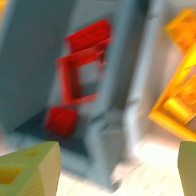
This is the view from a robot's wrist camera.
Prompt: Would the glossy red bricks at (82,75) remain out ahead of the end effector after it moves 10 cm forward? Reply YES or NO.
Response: YES.

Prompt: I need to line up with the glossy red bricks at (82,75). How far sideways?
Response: Left: 5.0 cm.

